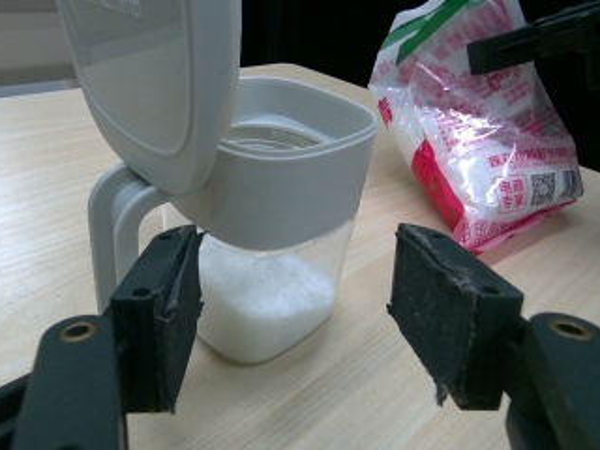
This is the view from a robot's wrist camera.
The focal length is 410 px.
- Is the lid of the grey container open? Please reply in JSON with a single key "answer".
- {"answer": "yes"}
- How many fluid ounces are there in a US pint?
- There are 16 US fluid ounces in a US pint.
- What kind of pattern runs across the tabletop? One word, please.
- Woodgrain
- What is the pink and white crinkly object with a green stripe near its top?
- A plastic bag
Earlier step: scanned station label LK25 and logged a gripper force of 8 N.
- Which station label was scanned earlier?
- LK25
- Is the point at (428, 51) more remote from the camera than the point at (387, 287)? Yes or no?
- Yes
